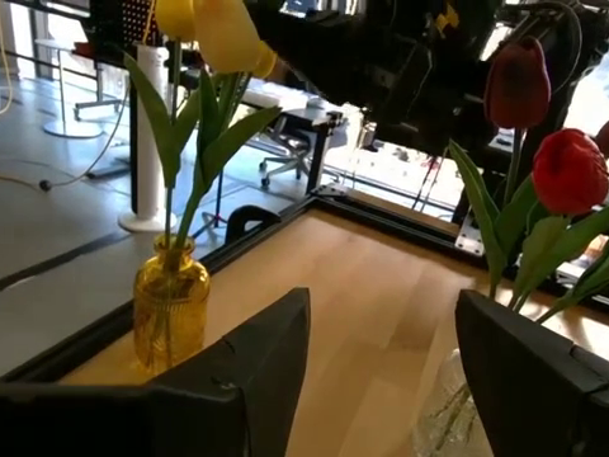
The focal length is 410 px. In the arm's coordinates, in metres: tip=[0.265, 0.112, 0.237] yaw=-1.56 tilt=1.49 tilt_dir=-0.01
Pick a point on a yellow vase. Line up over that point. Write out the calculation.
Yellow vase: at (170, 301)
Where the gripper would land: below the picture
Offset right in the picture ~ -0.127 m
Offset up in the picture ~ 0.210 m
Picture right, in the arm's axes = (cos(yaw), sin(yaw)) = (cos(-1.56), sin(-1.56)) = (0.011, -1.000)
Picture up, in the arm's axes = (-sin(yaw), cos(yaw)) = (1.000, 0.011)
Move = offset right * picture right + offset up * picture up = -0.127 * (0.011, -1.000) + 0.210 * (1.000, 0.011) = (0.209, 0.129) m
Target = tip + move = (0.265, 0.112) + (0.209, 0.129) = (0.474, 0.241) m
Distance to move = sqrt(0.209**2 + 0.129**2) = 0.246 m
Lined up to begin with (within 0.02 m)? 0.246 >= 0.02, so no
